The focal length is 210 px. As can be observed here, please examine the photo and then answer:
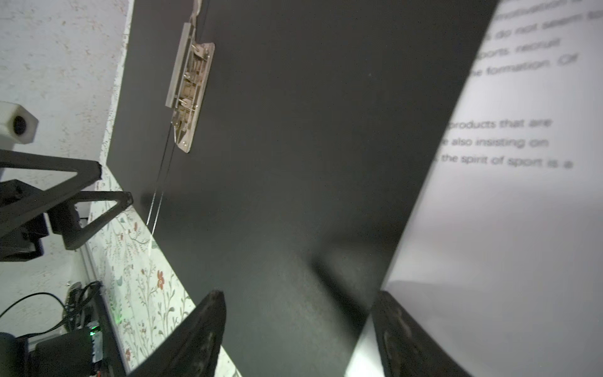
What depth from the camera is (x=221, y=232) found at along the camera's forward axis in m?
0.167

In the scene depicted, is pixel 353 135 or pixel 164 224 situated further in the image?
pixel 164 224

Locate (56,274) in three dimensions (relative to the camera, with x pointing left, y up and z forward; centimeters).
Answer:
(57.3, -20.1, 49.2)

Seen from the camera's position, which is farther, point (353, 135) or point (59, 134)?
point (59, 134)

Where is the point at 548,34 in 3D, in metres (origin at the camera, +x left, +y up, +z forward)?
(-0.085, 0.048, 0.072)

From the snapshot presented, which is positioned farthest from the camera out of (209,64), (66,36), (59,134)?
(59,134)

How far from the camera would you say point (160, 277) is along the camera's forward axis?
229mm

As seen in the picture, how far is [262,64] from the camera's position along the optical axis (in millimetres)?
153

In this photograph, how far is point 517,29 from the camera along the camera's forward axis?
7.6cm

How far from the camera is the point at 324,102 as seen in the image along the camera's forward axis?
4.72 inches

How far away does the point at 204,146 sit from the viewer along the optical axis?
7.51 inches

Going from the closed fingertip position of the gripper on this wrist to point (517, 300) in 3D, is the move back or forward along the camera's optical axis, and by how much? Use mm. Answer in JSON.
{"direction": "back", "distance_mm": 23}

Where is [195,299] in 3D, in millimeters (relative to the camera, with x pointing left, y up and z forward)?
(91, -95, 182)

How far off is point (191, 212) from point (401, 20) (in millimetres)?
203

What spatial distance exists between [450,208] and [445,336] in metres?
0.047

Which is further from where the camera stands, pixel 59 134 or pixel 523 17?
pixel 59 134

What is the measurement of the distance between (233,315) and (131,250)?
22.6 centimetres

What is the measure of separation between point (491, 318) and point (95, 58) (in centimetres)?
66.4

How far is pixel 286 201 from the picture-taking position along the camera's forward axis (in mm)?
131

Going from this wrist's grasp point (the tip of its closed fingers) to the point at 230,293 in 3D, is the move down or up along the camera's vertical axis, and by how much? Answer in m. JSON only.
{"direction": "down", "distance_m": 0.027}

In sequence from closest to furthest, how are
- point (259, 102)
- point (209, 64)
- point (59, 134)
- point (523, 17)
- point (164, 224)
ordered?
1. point (523, 17)
2. point (259, 102)
3. point (209, 64)
4. point (164, 224)
5. point (59, 134)

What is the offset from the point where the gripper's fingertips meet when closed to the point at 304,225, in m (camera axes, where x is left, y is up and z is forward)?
(-0.003, 0.028, 0.028)

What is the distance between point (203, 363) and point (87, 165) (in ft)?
0.661

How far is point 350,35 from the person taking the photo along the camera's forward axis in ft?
0.373

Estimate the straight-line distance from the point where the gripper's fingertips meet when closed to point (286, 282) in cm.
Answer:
3.4

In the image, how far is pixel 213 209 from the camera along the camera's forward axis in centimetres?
17.6

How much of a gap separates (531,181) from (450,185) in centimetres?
2.3
